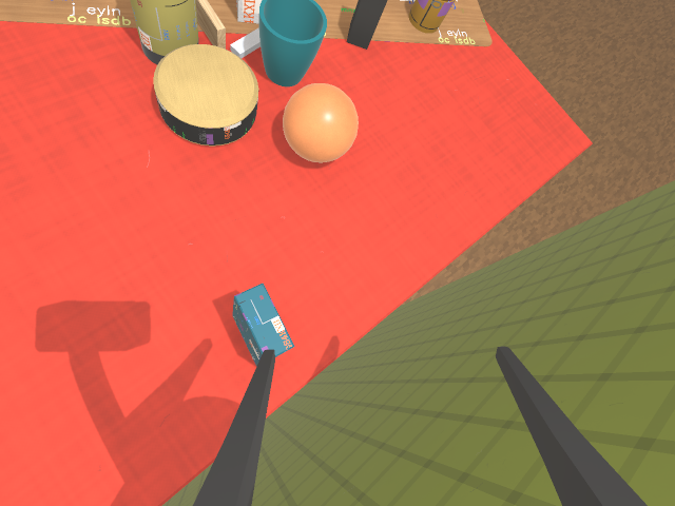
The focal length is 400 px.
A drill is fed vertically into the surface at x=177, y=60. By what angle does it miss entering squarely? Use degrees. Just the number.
0
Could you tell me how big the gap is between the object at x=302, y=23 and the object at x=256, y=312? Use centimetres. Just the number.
21.0
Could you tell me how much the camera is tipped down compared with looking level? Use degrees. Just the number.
66
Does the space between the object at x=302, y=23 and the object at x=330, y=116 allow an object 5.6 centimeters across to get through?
no
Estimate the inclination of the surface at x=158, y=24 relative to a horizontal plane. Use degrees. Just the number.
90
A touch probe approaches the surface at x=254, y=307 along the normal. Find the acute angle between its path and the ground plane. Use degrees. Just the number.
90
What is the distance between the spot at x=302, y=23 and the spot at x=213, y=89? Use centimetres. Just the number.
11.2
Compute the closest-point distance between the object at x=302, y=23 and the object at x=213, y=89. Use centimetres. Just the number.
2.0
